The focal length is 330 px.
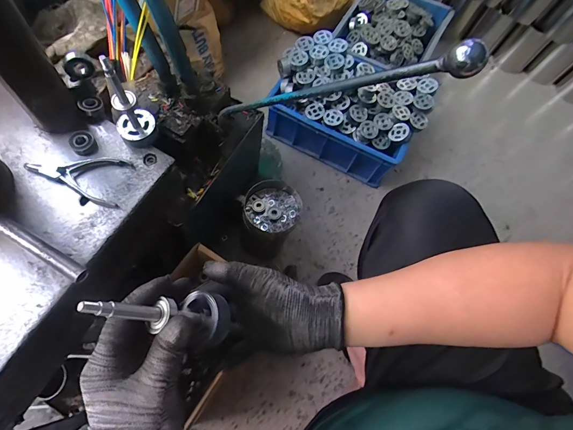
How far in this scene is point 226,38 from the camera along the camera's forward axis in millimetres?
1206

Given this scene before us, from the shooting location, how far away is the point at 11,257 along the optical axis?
38.3 centimetres

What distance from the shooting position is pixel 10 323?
0.354m

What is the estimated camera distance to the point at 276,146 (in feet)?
3.384

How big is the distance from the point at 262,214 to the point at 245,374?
1.219ft

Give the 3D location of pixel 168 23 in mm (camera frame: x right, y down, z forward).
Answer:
(-171, -277, 464)

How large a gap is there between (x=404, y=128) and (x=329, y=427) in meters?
0.766

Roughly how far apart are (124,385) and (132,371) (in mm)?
12

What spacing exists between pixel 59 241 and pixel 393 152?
2.643 feet

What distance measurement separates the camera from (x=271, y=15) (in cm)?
123.8

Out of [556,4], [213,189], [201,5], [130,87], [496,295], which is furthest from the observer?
[556,4]

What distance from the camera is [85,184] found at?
0.430 meters

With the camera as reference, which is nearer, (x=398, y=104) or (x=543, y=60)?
(x=398, y=104)

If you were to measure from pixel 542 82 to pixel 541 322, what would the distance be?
1362 millimetres

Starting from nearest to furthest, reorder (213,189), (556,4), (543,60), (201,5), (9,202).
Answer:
(9,202) → (213,189) → (201,5) → (556,4) → (543,60)

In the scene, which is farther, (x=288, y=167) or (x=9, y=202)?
(x=288, y=167)

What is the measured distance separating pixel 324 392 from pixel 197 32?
102.1 centimetres

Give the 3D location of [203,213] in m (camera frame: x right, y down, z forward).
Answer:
(-0.222, -0.004, 0.863)

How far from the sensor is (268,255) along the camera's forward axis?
885mm

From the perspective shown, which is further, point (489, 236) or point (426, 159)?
point (426, 159)

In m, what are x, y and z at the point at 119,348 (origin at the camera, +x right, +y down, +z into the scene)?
(-0.131, 0.104, 0.248)

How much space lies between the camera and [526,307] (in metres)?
0.323

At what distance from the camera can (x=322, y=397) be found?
2.559 feet
